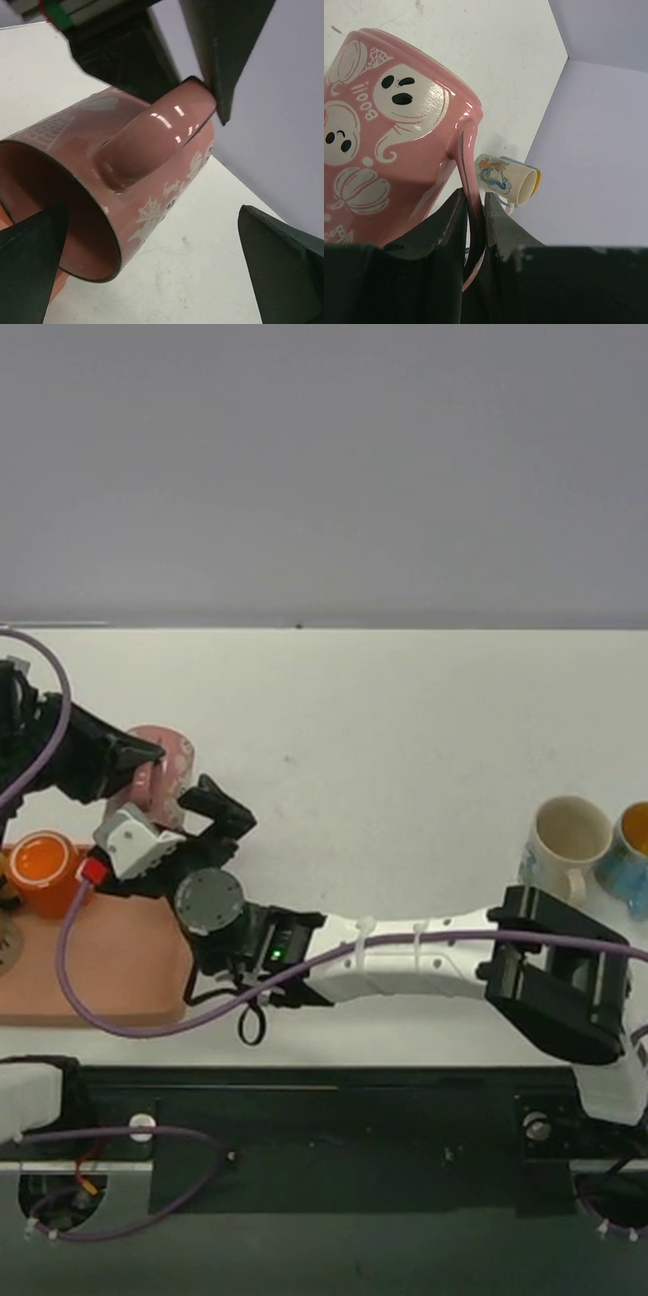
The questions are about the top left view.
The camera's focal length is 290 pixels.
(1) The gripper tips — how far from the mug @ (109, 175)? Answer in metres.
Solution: 0.046 m
